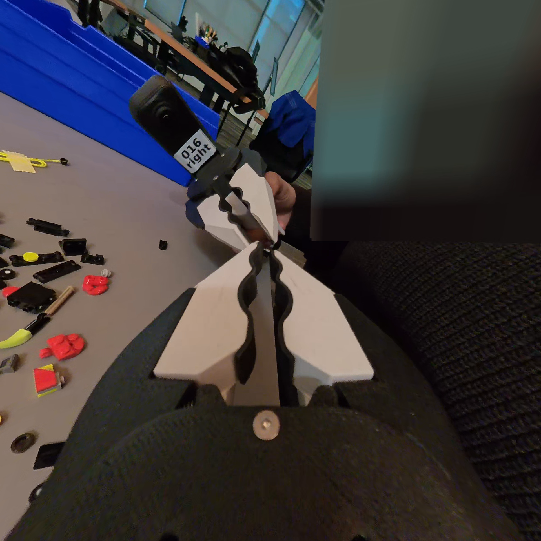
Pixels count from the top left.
[request] Which is at a greater distance from the camera, the blue bin near <88, 88> or the spot at pixel <363, 274>?
[reply] blue bin near <88, 88>
[request] depth of the dark knit sleeve near <439, 322>
In centimeters, please. Number only.
[reply] 15.2
[request] Compute the depth of the table near <58, 288> in camera coordinates. In centimeters, please. Number only.
[reply] 17.3
[request] What's the distance to the spot at pixel <88, 109> from the camera position, in centimeters? Number only.
[reply] 31.4
[request] Distance of the dark knit sleeve near <439, 322> relative to the blue bin near <88, 88>, in centimeters? Number only.
[reply] 46.9
[request] How much more distant than the spot at pixel <256, 215> is the spot at pixel <232, 16>, in centimeters? Number only.
[reply] 459.5
